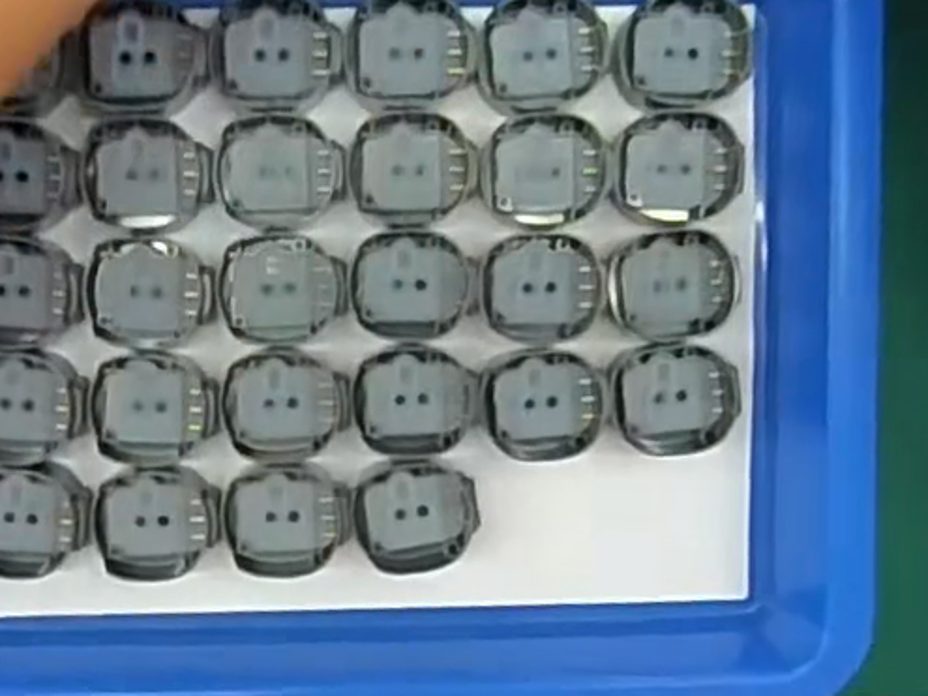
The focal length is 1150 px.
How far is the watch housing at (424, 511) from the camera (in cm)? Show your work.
Edge pixels: (355, 517), (479, 517)
Physical size ≈ 2.8 cm
Apparent size = 479 - 355 = 124 px
Depth = focal length · physical size / apparent size = 1150 · 2.8 / 124 = 26.0 cm
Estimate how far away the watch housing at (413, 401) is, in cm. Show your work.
Edge pixels: (353, 401), (473, 401)
Physical size ≈ 2.7 cm
Apparent size = 473 - 353 = 120 px
Depth = focal length · physical size / apparent size = 1150 · 2.7 / 120 = 25.9 cm
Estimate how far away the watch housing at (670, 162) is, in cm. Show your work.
Edge pixels: (615, 171), (744, 171)
Physical size ≈ 2.9 cm
Apparent size = 744 - 615 = 129 px
Depth = focal length · physical size / apparent size = 1150 · 2.9 / 129 = 25.9 cm
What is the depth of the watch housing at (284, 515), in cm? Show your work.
Edge pixels: (224, 521), (344, 521)
Physical size ≈ 2.7 cm
Apparent size = 344 - 224 = 120 px
Depth = focal length · physical size / apparent size = 1150 · 2.7 / 120 = 25.9 cm
